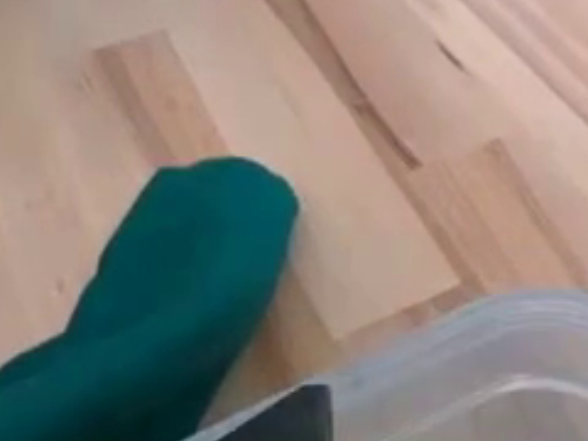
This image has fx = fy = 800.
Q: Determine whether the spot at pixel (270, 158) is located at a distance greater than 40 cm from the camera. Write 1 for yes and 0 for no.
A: 0
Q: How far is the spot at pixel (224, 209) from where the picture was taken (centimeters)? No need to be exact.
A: 25
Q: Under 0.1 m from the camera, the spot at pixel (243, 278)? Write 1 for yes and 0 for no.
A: 0
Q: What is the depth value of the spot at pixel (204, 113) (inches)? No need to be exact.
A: 12
